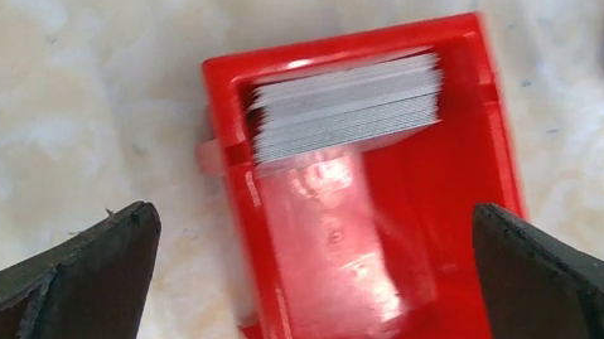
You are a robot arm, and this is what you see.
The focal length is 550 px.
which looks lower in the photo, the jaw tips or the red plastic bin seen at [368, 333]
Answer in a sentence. The red plastic bin seen at [368, 333] is lower in the photo.
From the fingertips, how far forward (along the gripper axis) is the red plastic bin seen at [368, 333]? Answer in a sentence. Moving straight along its axis, the tool tip reaches the level of the red plastic bin seen at [368, 333] after 0.029 m.
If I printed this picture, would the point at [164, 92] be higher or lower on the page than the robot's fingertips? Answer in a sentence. In the picture, the point at [164, 92] appears higher than the robot's fingertips.
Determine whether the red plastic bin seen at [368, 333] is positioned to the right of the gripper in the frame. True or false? true
